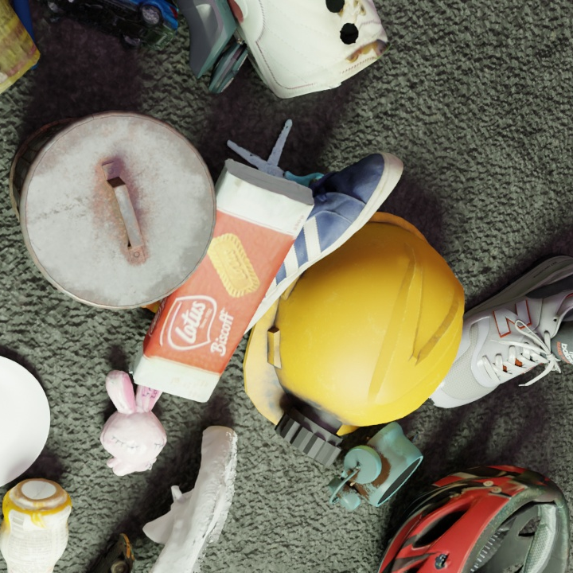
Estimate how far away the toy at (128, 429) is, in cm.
69.7
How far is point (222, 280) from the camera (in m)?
0.60
